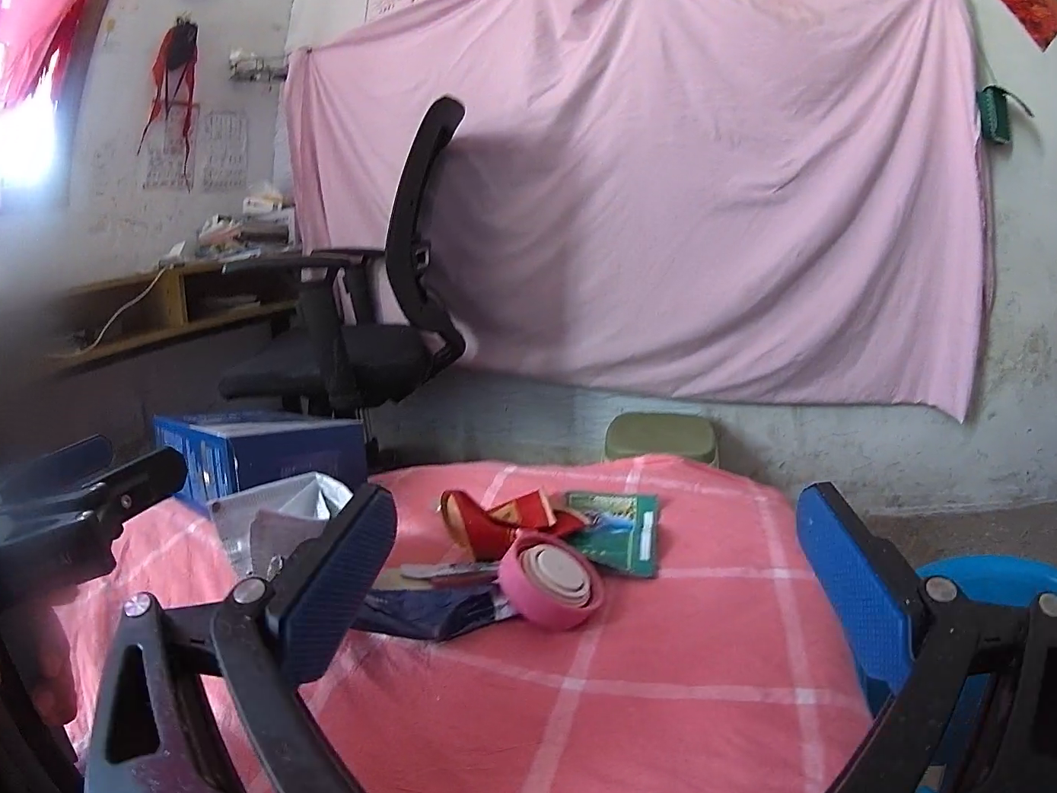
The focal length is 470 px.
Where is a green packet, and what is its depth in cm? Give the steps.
Location: (619, 531)
Edge pixels: (578, 534), (658, 537)
Apparent size = √((658 − 578)² + (537 − 534)²) = 80 px
Real size ≈ 5.1 cm
Depth = focal length × real size / apparent size = 470 × 5.1 / 80 = 30.0 cm
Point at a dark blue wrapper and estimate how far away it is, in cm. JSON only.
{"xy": [440, 611], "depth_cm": 19.5}
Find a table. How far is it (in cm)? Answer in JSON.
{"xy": [676, 710], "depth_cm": 15.0}
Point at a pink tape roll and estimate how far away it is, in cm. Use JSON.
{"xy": [554, 577], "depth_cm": 21.4}
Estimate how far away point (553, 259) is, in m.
1.053
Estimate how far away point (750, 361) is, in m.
0.990
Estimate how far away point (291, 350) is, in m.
0.832
